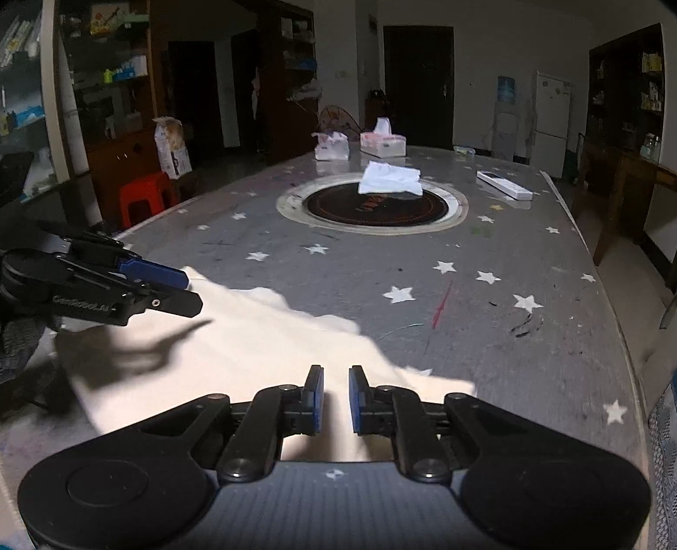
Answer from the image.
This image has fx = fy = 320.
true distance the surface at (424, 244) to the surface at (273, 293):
19 centimetres
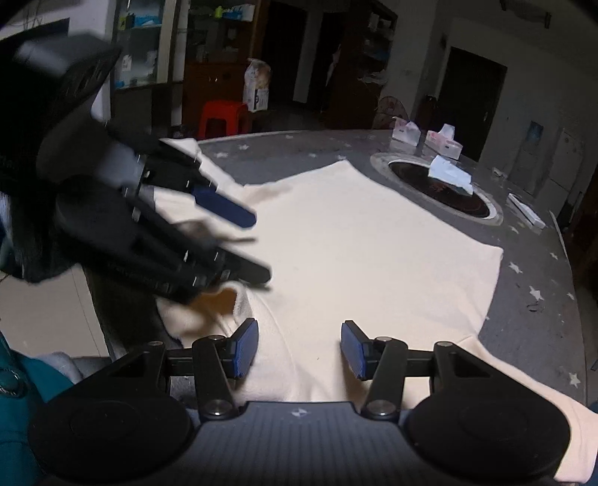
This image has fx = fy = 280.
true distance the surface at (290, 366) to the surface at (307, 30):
560 centimetres
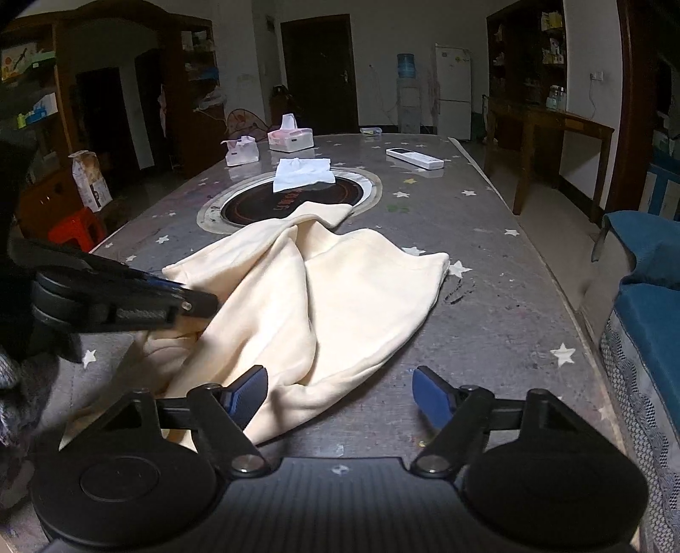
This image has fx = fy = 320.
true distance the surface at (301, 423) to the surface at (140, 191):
438 centimetres
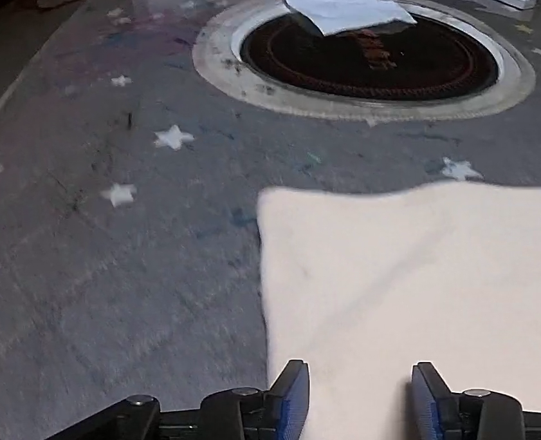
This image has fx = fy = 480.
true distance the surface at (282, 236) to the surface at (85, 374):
11 centimetres
